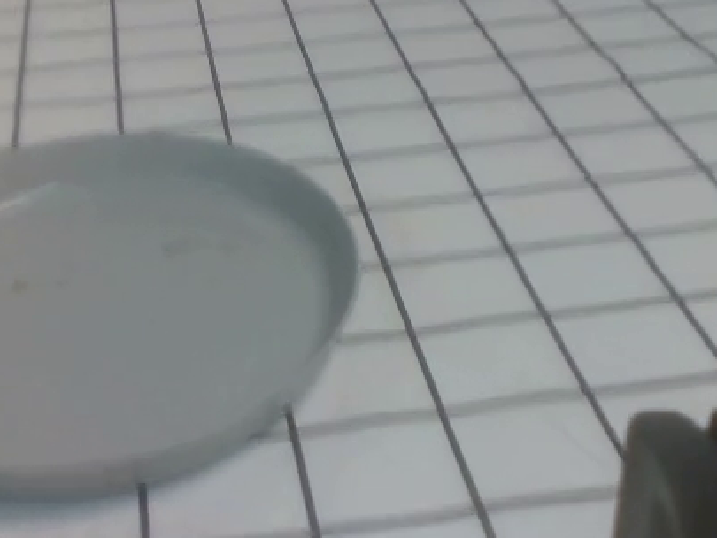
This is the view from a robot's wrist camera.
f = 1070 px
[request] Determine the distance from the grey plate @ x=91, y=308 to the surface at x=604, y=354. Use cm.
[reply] 19.1 cm.
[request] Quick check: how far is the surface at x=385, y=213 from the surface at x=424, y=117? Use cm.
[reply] 9.3 cm.
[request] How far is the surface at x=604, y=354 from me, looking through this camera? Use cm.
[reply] 39.5 cm.
